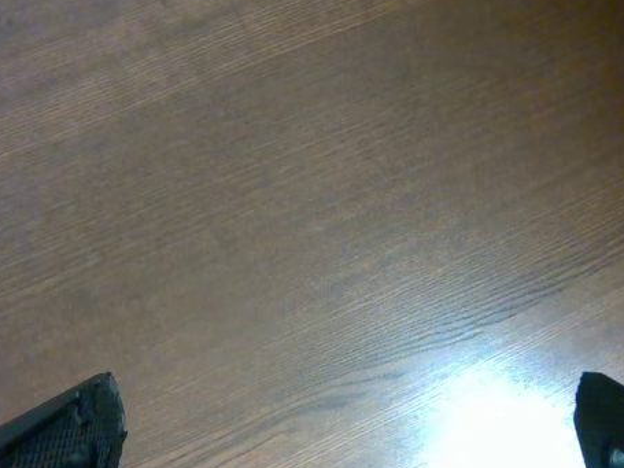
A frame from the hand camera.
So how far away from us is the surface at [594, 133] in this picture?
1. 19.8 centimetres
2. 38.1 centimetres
2
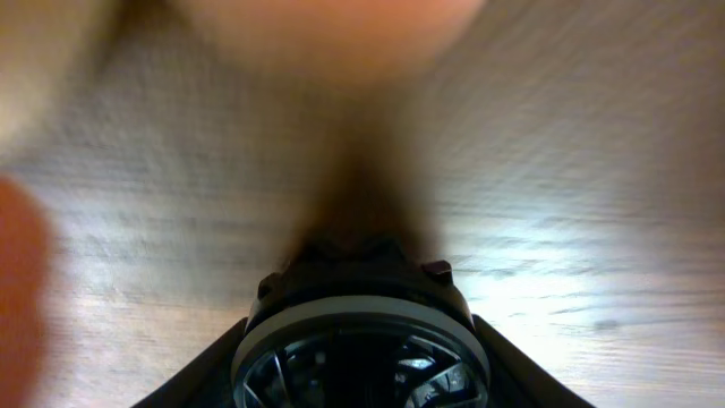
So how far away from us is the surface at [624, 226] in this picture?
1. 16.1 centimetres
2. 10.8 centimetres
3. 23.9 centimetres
2
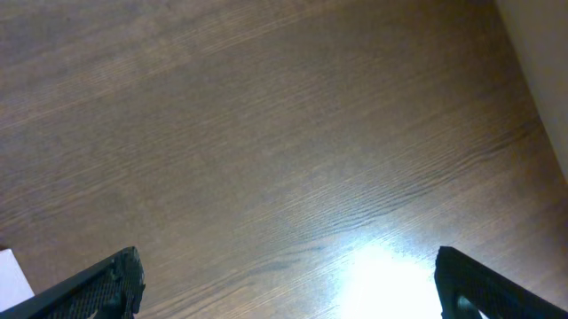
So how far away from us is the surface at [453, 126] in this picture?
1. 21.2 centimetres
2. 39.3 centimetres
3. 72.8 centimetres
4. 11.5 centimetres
2
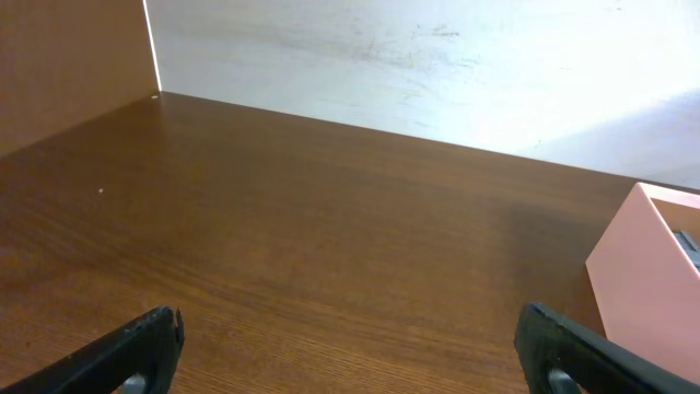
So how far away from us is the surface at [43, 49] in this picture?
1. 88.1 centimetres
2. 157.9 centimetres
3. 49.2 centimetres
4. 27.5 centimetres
3
